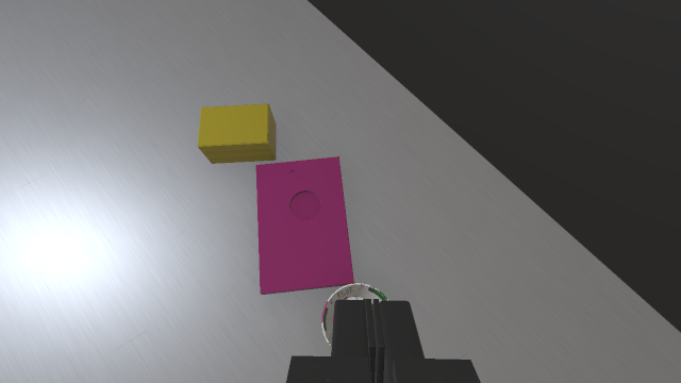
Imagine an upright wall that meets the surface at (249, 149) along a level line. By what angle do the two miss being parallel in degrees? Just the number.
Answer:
1
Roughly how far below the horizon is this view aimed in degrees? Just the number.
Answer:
70
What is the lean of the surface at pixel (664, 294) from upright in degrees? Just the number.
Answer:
0
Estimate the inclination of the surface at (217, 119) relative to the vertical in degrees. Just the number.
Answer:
90
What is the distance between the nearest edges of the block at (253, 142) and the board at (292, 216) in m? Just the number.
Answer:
0.009
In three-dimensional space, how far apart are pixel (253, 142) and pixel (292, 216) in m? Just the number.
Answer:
0.087
